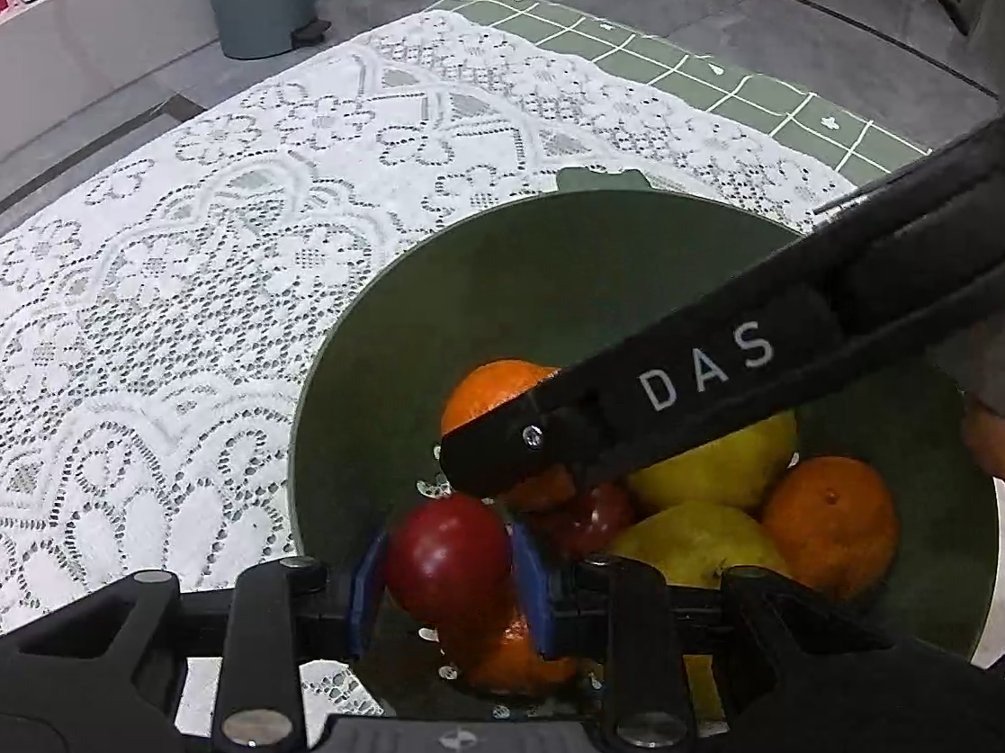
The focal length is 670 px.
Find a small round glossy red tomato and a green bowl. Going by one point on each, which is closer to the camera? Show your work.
Small round glossy red tomato: pixel (451, 553), depth ≈ 14.6 cm
Green bowl: pixel (551, 277), depth ≈ 23.9 cm
Depths: 14.6 < 23.9
Closer: small round glossy red tomato
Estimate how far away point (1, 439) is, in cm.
26.8
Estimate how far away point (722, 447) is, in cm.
19.1
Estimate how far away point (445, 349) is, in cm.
22.9
